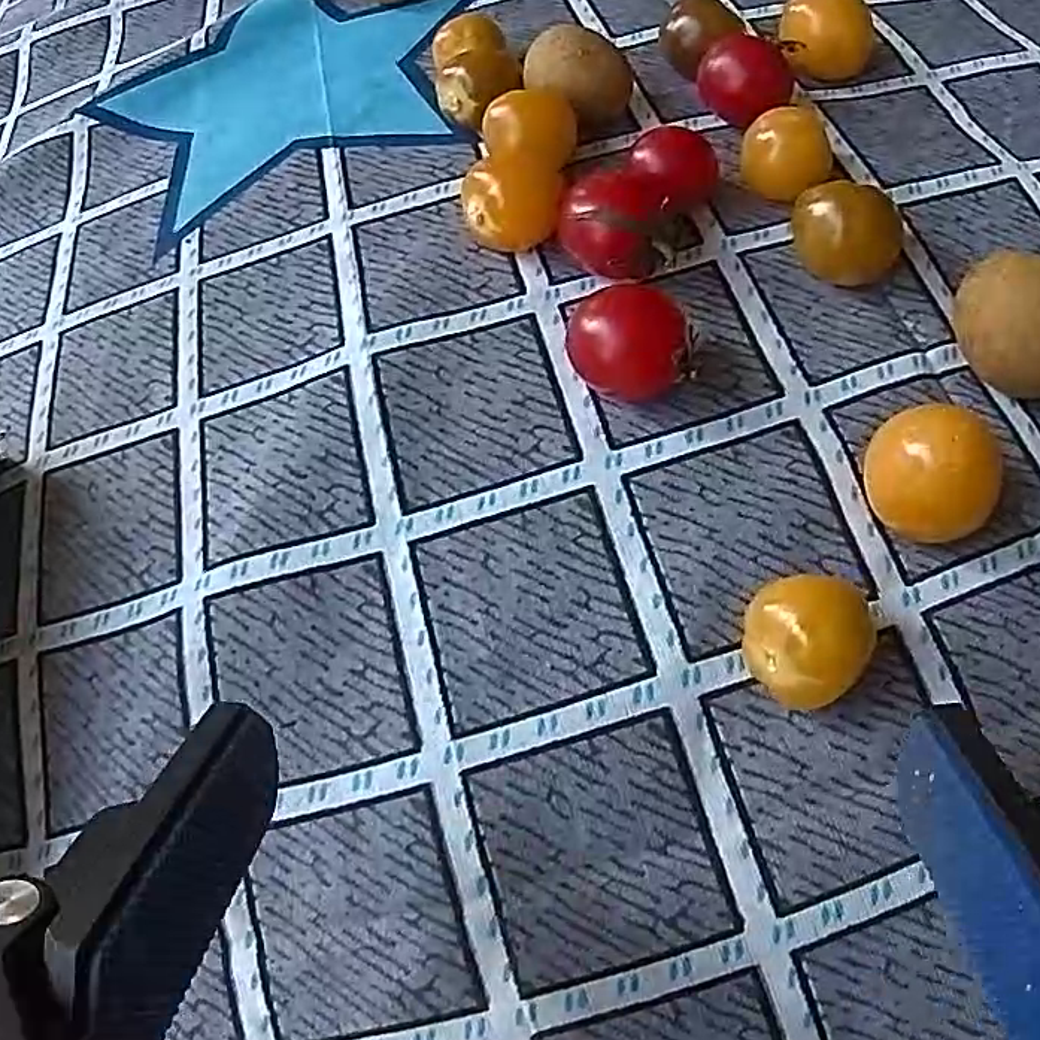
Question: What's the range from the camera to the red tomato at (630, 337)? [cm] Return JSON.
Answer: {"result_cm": 16.1}

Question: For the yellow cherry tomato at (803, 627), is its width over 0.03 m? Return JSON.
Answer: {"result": false}

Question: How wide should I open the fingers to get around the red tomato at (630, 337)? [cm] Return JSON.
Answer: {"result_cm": 2.1}

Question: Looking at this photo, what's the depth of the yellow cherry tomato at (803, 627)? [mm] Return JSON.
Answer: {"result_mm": 129}

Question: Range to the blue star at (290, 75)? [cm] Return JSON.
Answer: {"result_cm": 24.8}

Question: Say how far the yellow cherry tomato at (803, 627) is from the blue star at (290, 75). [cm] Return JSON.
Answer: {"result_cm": 22.0}

